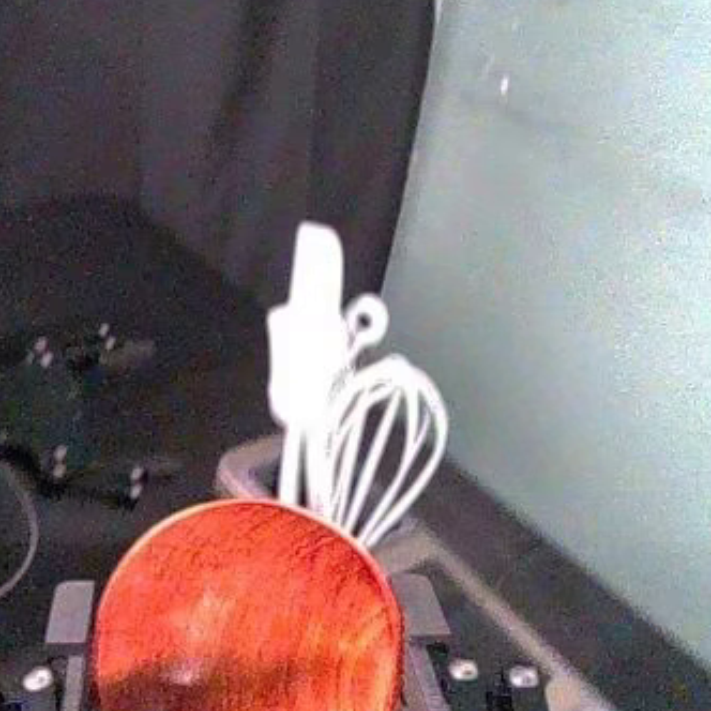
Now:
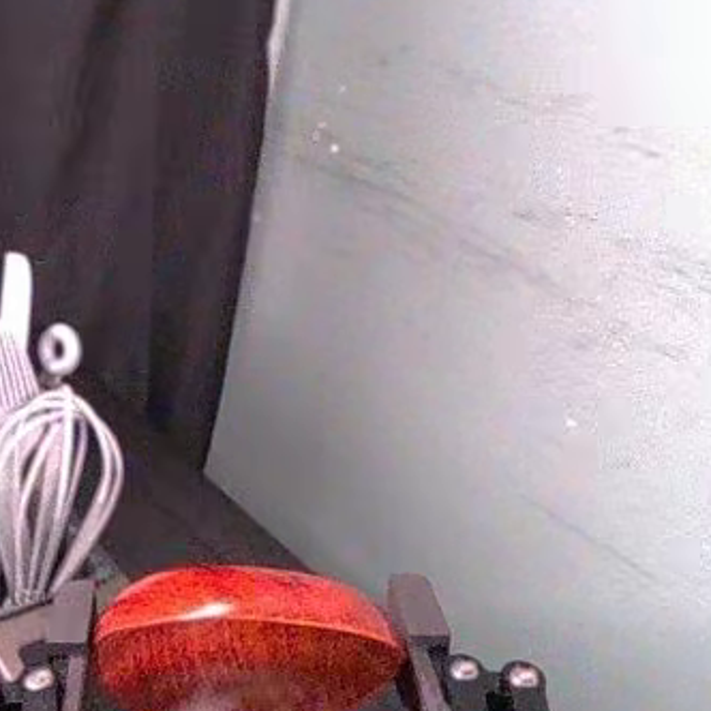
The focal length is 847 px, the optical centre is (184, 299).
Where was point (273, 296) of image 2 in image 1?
[430, 235]
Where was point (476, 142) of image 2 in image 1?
[669, 79]
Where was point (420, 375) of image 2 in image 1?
[592, 316]
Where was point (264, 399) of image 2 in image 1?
[417, 336]
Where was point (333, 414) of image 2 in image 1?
[492, 352]
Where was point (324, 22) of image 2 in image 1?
out of view
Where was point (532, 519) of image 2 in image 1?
out of view
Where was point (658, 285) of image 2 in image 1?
out of view
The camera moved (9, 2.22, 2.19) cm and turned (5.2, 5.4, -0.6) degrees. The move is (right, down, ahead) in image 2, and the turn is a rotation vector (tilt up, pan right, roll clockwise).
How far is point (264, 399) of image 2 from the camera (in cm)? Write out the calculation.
Match in image 1: (417, 336)
Lens distortion: small
With the camera's turn undone = (417, 336) rotated by (-5.2, -5.4, 0.6) degrees = (334, 414)
Shift in x = 334 - 264 = 70 px
Pixels from centre = 334 - 184 = 150 px
Depth = (focal length * move right - pixels from centre * move ahead) / shift = (847 * 9 - 150 * 2.19) / 70 = (7623 - 328.5) / 70 = 7294.5 / 70 = 104.2 cm
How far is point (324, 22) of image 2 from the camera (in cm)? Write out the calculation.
Match in image 1: out of view, so can't triangulate
Depth ~ 85.7 cm
